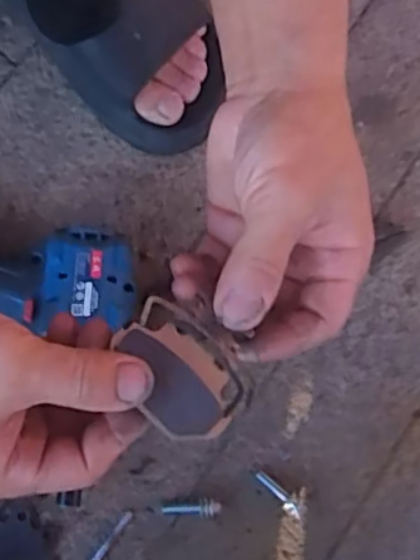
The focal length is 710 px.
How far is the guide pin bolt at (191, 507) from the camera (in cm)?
48.4
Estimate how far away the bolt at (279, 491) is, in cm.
48.7
